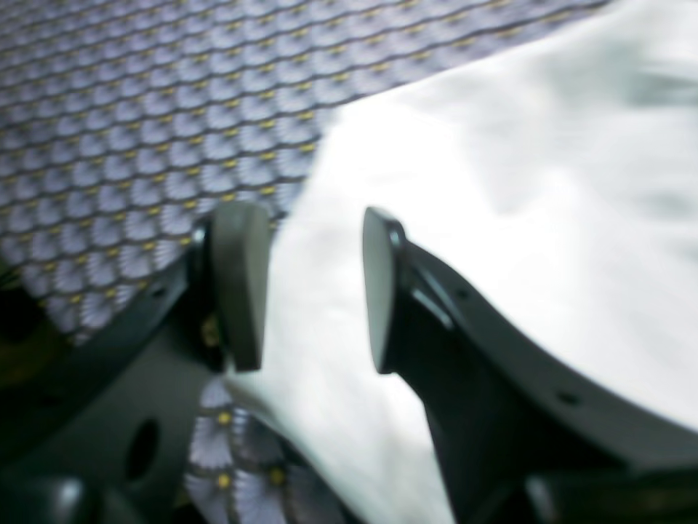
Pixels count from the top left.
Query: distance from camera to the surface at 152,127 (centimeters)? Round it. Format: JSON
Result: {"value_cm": 29}
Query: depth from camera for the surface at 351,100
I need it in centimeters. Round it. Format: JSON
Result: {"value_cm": 26}
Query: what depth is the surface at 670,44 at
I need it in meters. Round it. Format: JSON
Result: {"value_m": 0.23}
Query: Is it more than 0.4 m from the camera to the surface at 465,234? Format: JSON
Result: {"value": false}
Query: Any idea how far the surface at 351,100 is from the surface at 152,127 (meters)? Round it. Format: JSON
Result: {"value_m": 0.15}
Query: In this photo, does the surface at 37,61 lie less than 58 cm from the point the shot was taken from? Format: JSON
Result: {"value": true}
